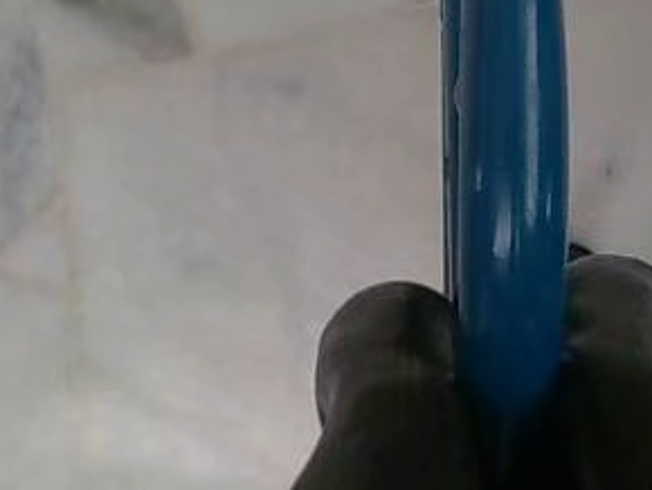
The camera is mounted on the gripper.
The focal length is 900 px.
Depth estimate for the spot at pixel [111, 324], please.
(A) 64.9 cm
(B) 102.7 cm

A

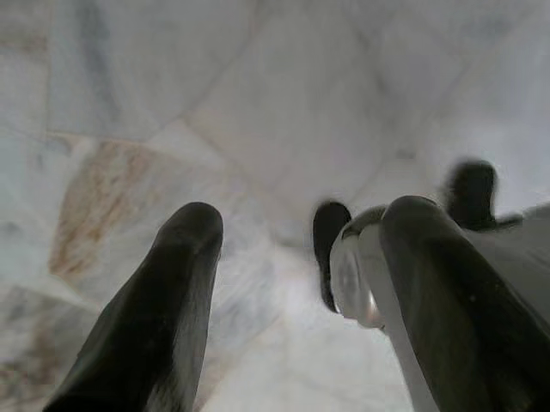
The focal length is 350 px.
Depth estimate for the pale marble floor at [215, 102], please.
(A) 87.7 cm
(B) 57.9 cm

B

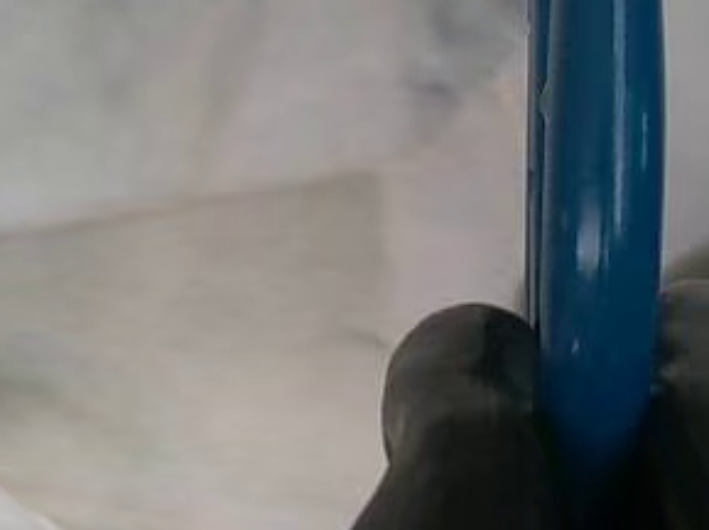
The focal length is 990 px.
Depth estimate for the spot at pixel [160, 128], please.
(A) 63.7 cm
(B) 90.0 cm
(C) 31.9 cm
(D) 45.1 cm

A

